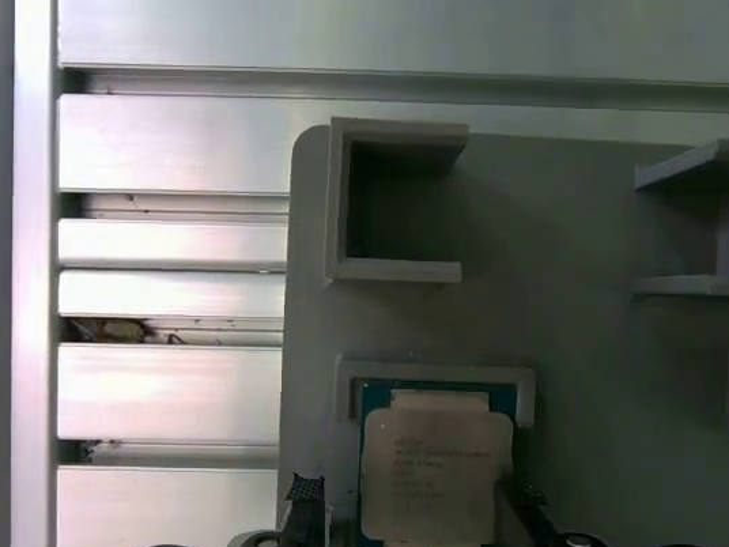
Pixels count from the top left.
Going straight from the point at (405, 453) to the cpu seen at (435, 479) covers 0.011 meters.
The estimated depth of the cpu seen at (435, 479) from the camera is 0.152 meters.
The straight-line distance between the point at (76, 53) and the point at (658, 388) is 0.214 meters.
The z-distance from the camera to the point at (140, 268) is 0.176 meters.
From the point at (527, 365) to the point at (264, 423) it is 0.085 meters.
